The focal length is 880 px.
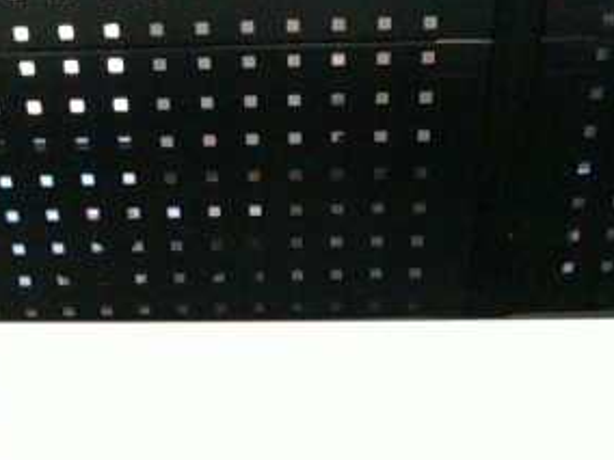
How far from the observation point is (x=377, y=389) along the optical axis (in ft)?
1.619

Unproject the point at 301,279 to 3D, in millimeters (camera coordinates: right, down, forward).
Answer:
(-6, 46, 835)

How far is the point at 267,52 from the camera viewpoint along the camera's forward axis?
71.3 cm

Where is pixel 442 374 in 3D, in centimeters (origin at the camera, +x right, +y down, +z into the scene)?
(7.6, 8.1, 50.4)

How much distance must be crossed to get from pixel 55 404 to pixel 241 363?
10.5 cm

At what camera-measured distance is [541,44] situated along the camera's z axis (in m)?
0.724

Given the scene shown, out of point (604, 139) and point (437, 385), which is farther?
point (604, 139)

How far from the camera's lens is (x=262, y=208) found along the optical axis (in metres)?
0.792

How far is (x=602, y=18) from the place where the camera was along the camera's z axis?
71.5 centimetres

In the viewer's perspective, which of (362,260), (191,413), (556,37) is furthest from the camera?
(362,260)

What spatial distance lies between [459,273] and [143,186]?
0.307m

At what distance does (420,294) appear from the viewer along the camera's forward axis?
0.852 m

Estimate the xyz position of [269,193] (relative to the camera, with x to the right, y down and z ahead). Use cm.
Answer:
(-3.4, -3.3, 78.4)

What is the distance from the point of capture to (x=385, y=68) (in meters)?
0.726

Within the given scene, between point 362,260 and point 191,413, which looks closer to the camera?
point 191,413

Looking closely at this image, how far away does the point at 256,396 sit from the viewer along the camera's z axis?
48.8 centimetres

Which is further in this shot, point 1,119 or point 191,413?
point 1,119

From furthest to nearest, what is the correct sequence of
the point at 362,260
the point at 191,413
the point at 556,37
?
1. the point at 362,260
2. the point at 556,37
3. the point at 191,413

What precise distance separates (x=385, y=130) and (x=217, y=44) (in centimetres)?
16.4

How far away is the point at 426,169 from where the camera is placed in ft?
2.563

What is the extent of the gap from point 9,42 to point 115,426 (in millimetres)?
373

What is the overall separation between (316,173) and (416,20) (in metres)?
0.161

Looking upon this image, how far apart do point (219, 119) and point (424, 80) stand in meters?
0.177
